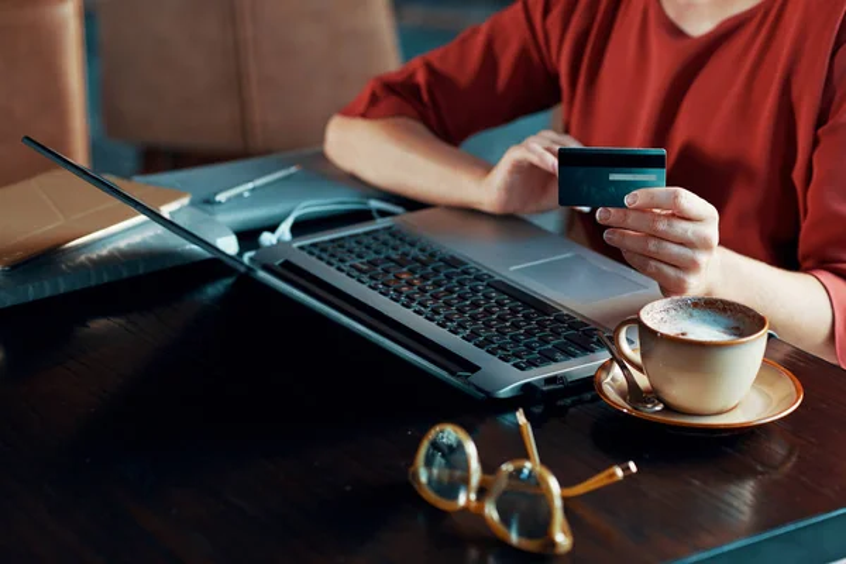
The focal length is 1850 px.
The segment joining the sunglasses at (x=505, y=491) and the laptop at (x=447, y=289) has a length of 0.36 metres.
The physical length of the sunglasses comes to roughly 0.14 metres.
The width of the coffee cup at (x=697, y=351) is 0.10 metres.
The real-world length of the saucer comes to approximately 0.14 metres.
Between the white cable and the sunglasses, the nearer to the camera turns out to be the sunglasses.
